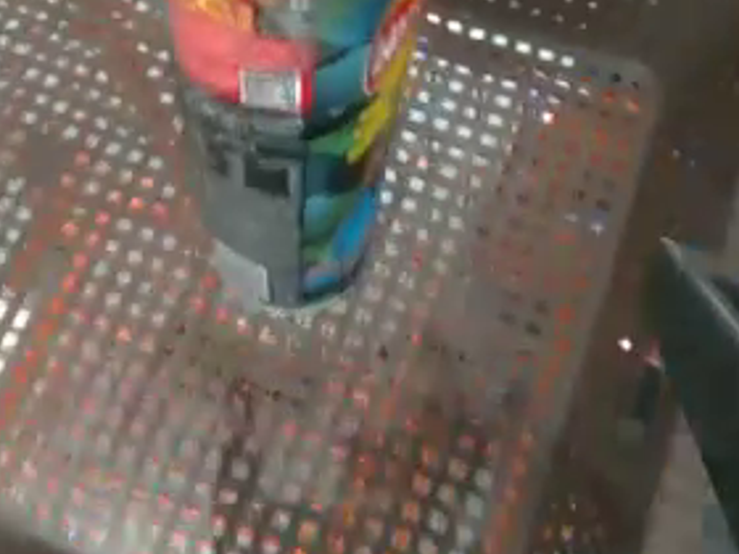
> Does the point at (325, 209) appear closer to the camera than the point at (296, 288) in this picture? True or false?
True.
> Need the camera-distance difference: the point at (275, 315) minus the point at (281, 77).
15.6 centimetres.
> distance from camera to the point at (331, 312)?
35.8 centimetres.
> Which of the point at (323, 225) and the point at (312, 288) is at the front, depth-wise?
The point at (323, 225).
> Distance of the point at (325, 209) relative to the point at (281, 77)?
7.4 centimetres.
